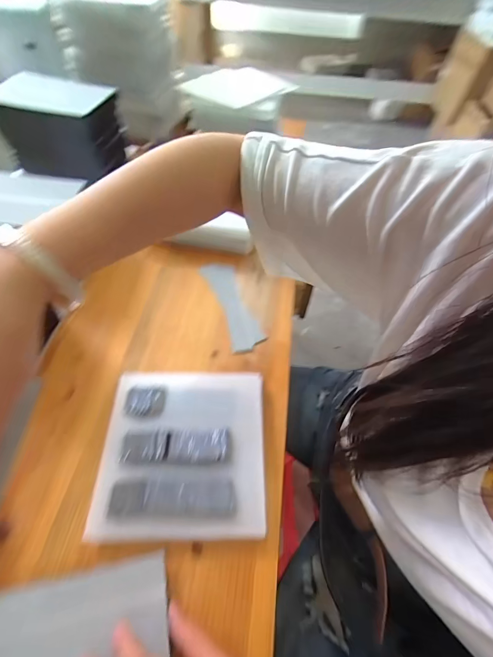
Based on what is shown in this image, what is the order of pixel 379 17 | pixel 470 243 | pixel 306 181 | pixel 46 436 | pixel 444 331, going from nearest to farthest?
pixel 470 243, pixel 444 331, pixel 306 181, pixel 46 436, pixel 379 17

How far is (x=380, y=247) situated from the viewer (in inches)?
9.86

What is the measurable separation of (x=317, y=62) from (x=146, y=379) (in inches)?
100.69

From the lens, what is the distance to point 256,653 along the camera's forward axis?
0.251 meters

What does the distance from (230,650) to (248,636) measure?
0.058 ft

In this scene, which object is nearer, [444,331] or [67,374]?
[444,331]

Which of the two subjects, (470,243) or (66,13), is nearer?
(470,243)

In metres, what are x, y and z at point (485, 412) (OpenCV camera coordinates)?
(0.147, 0.052, 0.199)

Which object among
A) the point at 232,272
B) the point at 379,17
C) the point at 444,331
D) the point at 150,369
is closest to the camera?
the point at 444,331

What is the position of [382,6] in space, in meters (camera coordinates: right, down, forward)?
(0.721, -1.705, 1.703)

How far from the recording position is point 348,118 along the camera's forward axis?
1.998 metres

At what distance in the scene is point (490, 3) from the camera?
155.3 cm

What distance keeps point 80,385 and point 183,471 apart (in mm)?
163

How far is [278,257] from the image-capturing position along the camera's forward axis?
0.346m

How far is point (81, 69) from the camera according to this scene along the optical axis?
618 mm

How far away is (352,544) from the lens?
468 millimetres

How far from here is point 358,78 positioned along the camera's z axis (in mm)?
1828

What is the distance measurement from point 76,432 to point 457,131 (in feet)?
7.512

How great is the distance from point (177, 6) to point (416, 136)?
5.448 feet

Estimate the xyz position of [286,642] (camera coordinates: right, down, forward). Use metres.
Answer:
(0.055, 0.436, 0.446)

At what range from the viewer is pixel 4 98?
0.455 meters

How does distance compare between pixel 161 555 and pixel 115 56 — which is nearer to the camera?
pixel 161 555

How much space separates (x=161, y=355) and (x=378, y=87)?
223.6cm
